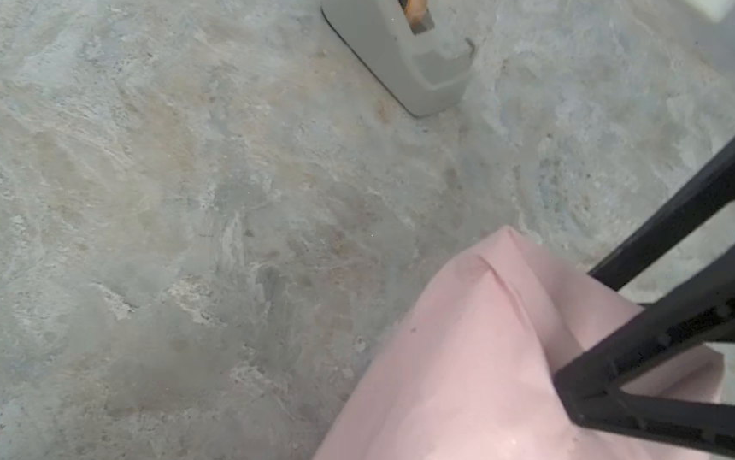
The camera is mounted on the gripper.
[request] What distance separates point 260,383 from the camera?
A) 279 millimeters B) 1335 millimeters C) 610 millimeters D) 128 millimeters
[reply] A
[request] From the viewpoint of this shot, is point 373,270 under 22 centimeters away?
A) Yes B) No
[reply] B
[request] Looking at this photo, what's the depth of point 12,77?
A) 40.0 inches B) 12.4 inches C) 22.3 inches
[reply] B
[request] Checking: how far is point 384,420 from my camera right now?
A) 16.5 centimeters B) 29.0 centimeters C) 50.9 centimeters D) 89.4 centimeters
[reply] A
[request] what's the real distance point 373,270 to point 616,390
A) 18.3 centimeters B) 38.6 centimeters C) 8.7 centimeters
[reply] A
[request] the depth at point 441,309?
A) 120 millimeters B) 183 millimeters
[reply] B
